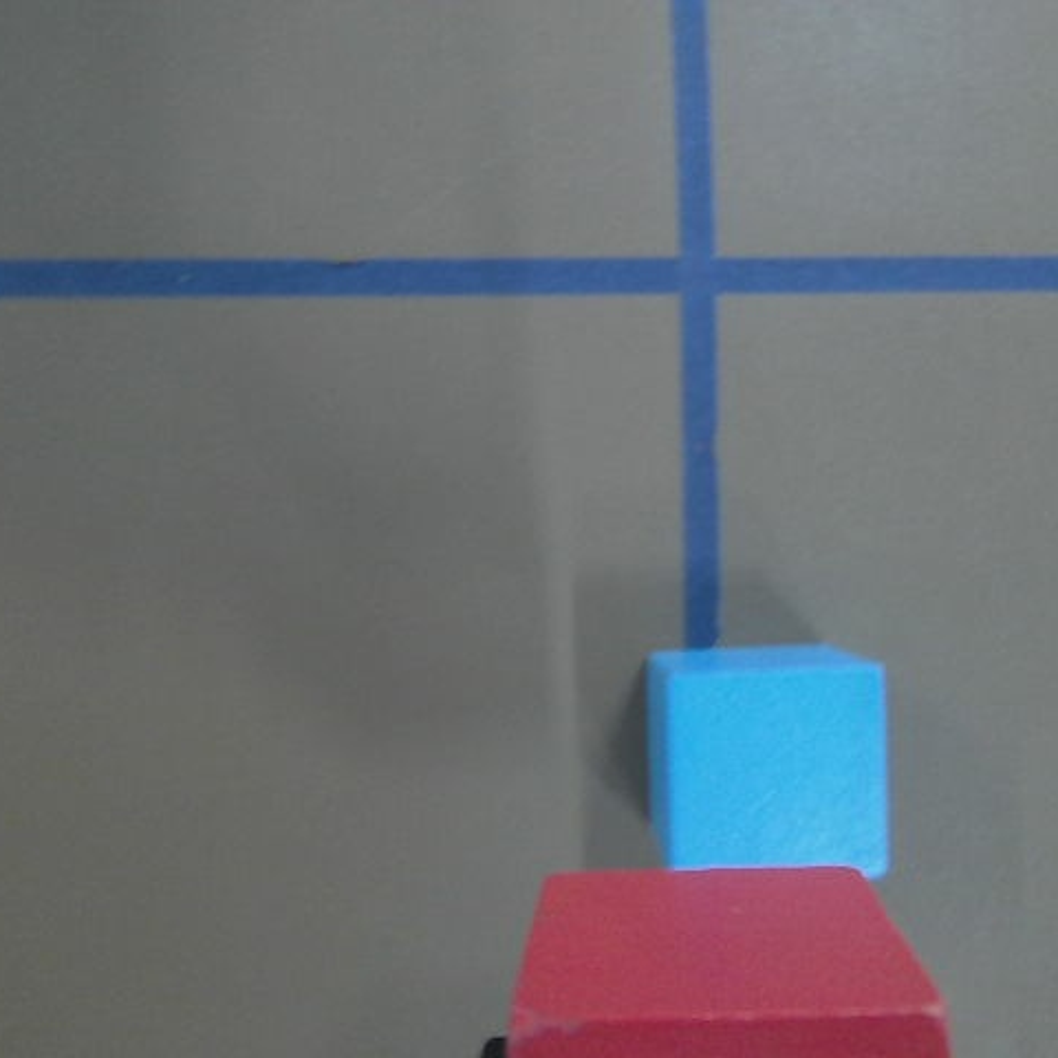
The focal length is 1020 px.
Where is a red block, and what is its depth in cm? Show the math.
Position in the image: (651, 964)
Edge pixels: (523, 963), (918, 963)
Size in the image = 918 - 523 = 395 px
True size: about 5.1 cm
Distance = focal length * true size / size in the image = 1020 * 5.1 / 395 = 13.2 cm
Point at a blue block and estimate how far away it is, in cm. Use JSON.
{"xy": [768, 761], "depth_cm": 23.2}
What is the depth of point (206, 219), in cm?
27.1
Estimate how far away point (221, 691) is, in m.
0.27
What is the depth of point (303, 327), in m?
0.27
